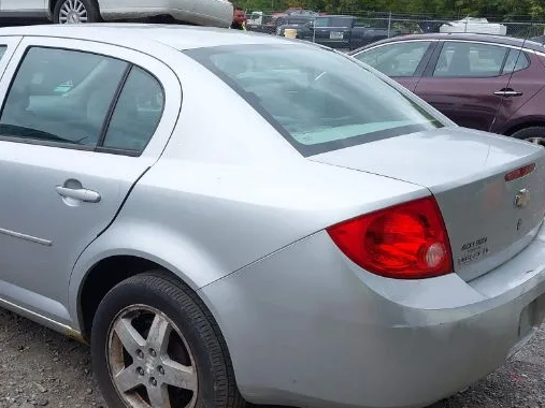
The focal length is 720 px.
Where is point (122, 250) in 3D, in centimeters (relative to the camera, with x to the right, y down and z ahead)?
(-55, 17, 262)

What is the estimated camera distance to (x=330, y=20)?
24.4 m

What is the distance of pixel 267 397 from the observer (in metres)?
2.43

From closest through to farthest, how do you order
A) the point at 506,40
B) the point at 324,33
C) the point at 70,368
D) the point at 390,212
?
the point at 390,212
the point at 70,368
the point at 506,40
the point at 324,33

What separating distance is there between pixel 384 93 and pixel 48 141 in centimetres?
154

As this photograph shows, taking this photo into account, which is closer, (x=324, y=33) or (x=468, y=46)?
(x=468, y=46)

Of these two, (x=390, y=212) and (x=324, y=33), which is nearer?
(x=390, y=212)

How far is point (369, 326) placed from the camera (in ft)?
7.28

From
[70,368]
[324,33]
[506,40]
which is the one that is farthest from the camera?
[324,33]

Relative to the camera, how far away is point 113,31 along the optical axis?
322 cm

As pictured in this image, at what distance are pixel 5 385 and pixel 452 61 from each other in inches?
232

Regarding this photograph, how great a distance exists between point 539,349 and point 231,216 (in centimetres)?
217

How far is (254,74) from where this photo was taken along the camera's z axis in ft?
9.63

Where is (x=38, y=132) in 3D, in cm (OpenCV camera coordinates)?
(-103, -32, 311)

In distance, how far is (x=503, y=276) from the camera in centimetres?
263

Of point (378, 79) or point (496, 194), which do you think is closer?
point (496, 194)

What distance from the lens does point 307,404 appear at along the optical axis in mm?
2407

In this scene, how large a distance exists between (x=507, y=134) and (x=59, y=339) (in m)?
5.17

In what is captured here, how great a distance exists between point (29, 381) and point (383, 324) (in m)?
1.81

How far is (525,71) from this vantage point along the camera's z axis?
724 cm

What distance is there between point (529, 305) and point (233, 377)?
43.2 inches

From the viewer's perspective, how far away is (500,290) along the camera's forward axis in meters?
2.52

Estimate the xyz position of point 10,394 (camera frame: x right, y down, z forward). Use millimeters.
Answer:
(-1157, 844, 3087)
